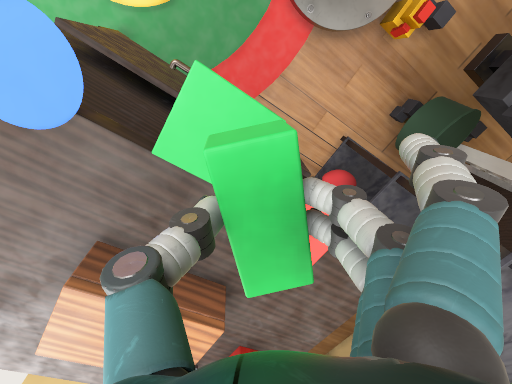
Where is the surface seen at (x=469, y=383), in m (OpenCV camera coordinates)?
(0.028, 0.025, 0.031)

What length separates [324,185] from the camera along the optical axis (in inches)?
4.89

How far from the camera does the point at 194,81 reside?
0.765ft

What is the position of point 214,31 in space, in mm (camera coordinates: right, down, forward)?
(-152, -588, 870)

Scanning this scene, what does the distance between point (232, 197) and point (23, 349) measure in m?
0.58

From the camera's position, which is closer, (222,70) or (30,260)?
(30,260)

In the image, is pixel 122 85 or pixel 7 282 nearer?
pixel 7 282

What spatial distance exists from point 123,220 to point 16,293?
224mm

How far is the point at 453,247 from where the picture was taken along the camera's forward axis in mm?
52

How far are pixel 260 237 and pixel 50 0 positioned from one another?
1159 mm

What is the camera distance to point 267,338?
18.60 inches

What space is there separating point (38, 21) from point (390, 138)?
4.150 feet

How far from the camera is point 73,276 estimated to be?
27.1 centimetres

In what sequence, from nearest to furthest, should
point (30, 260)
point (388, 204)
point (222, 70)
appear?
point (30, 260)
point (388, 204)
point (222, 70)

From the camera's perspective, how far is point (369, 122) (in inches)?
43.23

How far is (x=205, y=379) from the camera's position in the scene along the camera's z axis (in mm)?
34

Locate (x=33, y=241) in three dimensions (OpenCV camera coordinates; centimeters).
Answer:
(-29.4, 6.5, 31.4)

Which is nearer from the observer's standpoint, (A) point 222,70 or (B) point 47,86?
(B) point 47,86

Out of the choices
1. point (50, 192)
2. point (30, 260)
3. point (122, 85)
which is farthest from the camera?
point (122, 85)

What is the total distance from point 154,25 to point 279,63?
473 millimetres

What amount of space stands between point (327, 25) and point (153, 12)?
0.62 m

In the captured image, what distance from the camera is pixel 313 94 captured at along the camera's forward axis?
1.02 meters

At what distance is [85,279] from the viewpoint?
0.902ft
